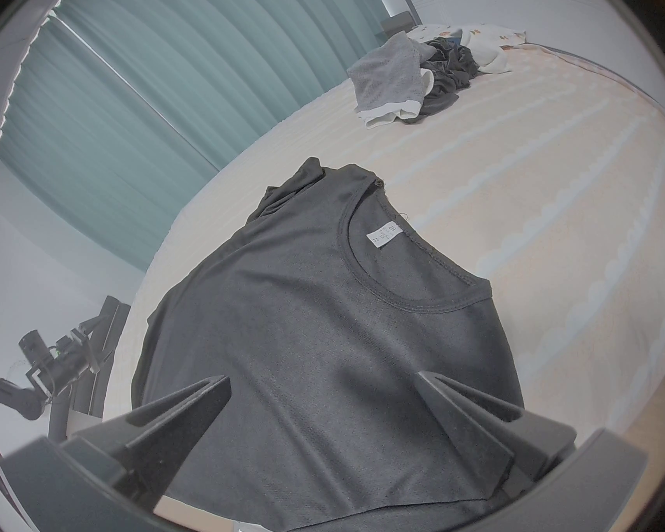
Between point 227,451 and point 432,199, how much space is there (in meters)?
0.341

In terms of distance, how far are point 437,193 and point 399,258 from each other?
9.1 centimetres

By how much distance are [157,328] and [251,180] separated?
48.1cm

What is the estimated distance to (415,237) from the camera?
18.2 centimetres

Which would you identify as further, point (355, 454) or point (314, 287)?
point (314, 287)

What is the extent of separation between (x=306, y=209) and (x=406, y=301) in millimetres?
196

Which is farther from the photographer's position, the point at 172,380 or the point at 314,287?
the point at 172,380

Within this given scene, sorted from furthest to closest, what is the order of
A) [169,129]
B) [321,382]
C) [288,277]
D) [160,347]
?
[169,129], [160,347], [288,277], [321,382]

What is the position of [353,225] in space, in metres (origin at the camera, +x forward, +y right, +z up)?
(0.229, 0.024, 0.046)

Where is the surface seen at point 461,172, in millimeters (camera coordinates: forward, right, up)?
(199, 147, 107)

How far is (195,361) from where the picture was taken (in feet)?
0.764

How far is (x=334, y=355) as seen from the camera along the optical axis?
6.18 inches

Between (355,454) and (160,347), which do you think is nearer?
(355,454)

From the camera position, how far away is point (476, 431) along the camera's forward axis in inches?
1.83

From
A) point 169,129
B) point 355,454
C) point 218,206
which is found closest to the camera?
point 355,454

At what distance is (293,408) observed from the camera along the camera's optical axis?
14.5 cm

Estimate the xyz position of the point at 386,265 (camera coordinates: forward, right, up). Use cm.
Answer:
(18.3, 5.0, 0.1)

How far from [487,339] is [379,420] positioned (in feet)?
0.294

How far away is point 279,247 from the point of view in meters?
0.273

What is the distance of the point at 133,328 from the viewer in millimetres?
524

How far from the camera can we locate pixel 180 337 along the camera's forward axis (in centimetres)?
28.4

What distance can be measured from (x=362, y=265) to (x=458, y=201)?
118 millimetres

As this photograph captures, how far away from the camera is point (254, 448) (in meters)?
0.135
